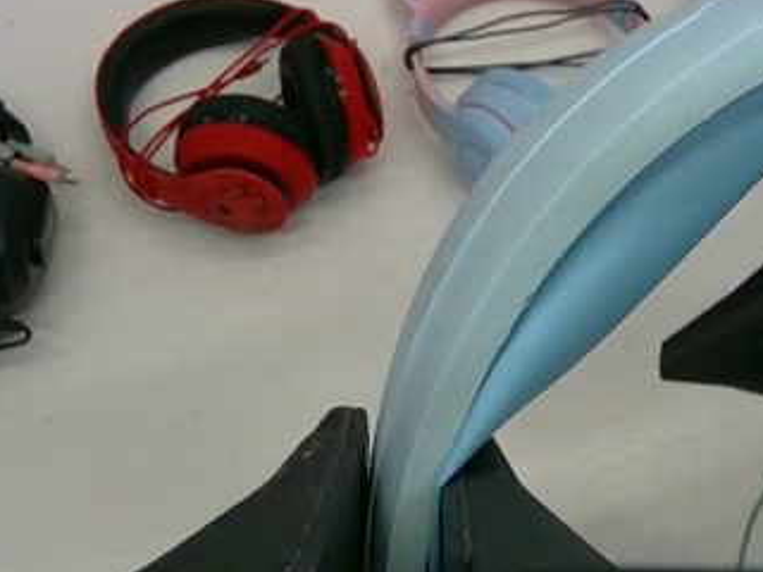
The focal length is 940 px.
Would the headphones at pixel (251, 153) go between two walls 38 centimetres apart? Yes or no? Yes.
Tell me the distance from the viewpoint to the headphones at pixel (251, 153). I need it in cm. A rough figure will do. 53 centimetres.
